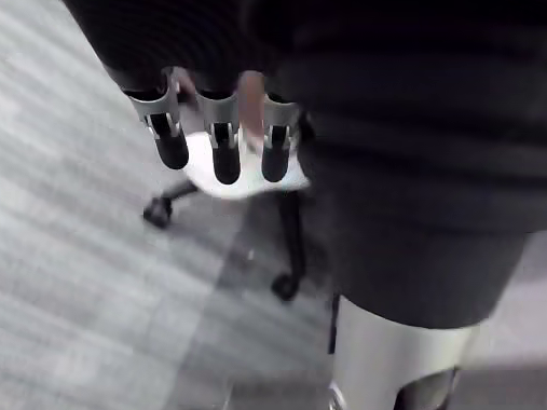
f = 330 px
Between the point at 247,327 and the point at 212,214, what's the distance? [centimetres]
28

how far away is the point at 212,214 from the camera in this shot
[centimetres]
80

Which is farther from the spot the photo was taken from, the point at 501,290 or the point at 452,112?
point at 501,290

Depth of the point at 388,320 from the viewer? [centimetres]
9

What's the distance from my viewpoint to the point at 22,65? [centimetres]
75

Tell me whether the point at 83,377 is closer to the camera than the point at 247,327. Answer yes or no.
yes

